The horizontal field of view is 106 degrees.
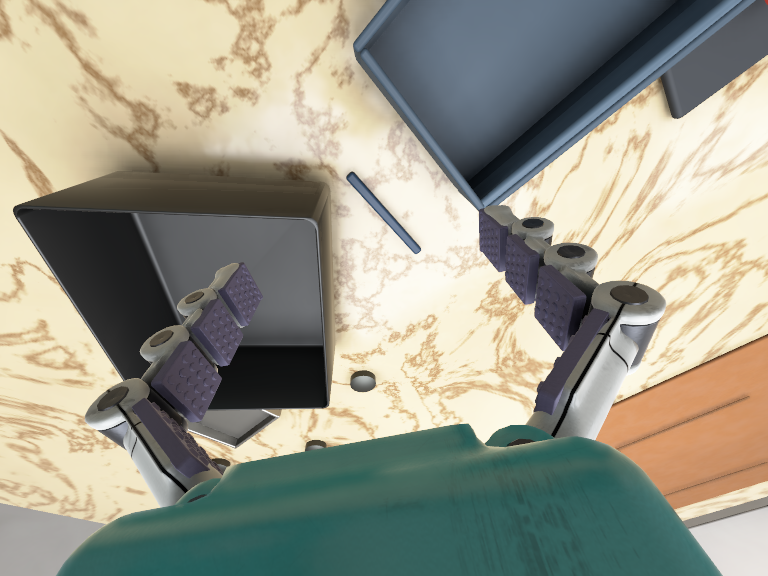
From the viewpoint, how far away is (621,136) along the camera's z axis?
0.40 meters

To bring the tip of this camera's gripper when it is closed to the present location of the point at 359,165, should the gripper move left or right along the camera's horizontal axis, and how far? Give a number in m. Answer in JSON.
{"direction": "left", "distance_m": 0.023}

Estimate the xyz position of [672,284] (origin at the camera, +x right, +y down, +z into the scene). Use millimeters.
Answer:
(543, -7, 552)

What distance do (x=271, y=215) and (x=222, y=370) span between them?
1.168 feet

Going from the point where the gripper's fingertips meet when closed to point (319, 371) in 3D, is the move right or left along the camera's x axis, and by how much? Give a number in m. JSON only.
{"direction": "left", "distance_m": 0.106}

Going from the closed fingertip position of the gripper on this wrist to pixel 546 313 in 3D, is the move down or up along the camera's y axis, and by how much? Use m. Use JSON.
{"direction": "down", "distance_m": 0.025}

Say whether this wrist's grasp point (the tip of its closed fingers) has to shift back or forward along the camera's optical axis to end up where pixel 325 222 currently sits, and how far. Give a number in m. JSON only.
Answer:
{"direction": "forward", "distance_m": 0.207}

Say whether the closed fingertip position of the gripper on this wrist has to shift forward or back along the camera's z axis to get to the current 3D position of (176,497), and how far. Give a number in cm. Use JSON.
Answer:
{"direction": "back", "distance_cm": 8.5}

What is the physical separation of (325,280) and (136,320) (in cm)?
29.4

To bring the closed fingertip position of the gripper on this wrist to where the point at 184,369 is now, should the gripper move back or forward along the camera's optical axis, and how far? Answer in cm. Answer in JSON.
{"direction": "back", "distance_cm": 5.3}

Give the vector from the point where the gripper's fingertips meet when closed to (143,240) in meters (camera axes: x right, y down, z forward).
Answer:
(-0.344, -0.053, 0.283)

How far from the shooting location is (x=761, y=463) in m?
1.02

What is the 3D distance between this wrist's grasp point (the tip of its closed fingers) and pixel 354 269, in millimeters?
343

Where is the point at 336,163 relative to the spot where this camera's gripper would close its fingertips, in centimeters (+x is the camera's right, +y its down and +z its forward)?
(-5.4, -15.1, 24.7)

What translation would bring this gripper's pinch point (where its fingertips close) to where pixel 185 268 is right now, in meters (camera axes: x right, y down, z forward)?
(-0.304, -0.014, 0.316)

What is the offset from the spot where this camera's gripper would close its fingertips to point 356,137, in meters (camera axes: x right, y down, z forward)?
(-0.025, -0.178, 0.230)

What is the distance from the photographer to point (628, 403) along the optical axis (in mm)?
753

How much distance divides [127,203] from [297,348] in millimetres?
354

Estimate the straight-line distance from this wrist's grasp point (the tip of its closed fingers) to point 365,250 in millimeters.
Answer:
326

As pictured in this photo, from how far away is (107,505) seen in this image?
0.91 metres
